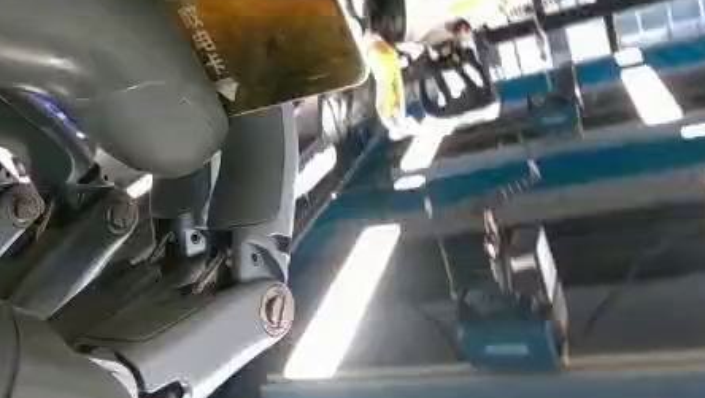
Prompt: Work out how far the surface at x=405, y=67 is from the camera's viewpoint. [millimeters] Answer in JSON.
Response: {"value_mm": 2021}

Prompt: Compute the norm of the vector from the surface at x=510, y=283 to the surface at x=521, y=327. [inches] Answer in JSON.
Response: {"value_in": 5.2}

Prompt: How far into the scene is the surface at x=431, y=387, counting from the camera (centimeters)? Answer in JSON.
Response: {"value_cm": 249.5}

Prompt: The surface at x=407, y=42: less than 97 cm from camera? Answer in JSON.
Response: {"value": false}

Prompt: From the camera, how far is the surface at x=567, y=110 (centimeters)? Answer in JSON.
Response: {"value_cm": 442.7}

